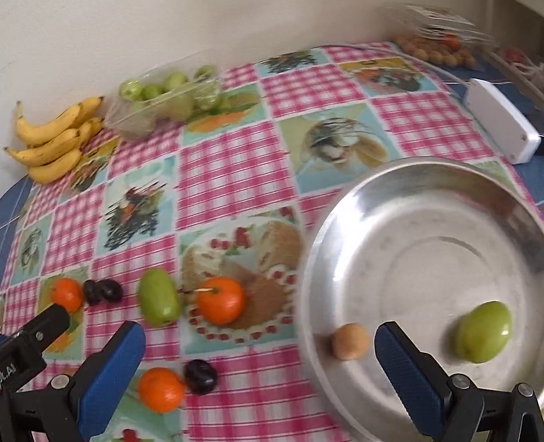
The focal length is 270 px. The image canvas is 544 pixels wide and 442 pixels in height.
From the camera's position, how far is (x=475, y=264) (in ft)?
0.588

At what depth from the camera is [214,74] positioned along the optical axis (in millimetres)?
323

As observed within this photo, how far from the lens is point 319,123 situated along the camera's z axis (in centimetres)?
29.6

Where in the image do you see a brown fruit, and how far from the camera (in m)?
(350, 340), 0.157 m

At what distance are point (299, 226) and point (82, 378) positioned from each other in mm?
199

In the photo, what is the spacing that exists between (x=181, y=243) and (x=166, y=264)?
0.025 m

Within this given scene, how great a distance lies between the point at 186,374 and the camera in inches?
6.64

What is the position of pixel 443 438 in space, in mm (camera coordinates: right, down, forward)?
(43, 51, 40)

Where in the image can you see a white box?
[500, 125]

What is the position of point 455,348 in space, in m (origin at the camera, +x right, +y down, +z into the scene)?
(0.139, 0.090, 0.152)

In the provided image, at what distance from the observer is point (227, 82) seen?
40.4cm

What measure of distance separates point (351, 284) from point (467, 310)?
0.331 feet

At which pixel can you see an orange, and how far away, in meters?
(161, 389), 0.153 meters

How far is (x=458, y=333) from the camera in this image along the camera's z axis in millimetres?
144

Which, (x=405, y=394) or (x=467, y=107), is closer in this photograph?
(x=405, y=394)

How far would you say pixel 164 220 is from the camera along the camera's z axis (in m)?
0.272

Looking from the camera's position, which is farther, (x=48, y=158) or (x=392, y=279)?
(x=48, y=158)

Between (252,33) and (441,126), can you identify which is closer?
(441,126)

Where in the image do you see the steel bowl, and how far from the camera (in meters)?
[427,215], 0.211 meters

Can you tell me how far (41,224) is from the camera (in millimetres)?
338

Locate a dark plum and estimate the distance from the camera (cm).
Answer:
(199, 375), 16.4 cm

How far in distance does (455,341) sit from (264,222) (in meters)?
0.191

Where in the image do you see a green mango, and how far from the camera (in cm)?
(482, 336), 12.5 cm
